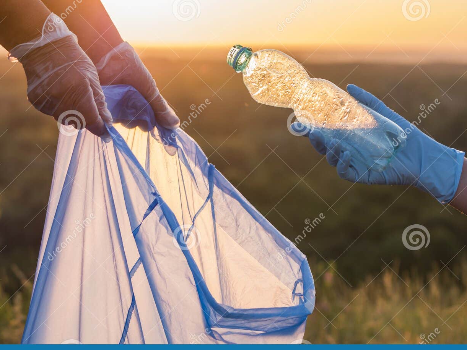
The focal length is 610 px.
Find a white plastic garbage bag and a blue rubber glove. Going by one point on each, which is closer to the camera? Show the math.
White plastic garbage bag: pixel (160, 247), depth ≈ 62.0 cm
Blue rubber glove: pixel (404, 162), depth ≈ 69.6 cm
Depths: 62.0 < 69.6
Closer to the camera: white plastic garbage bag
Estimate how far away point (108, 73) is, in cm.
75.2
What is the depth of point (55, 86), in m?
0.64
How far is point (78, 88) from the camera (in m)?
0.64
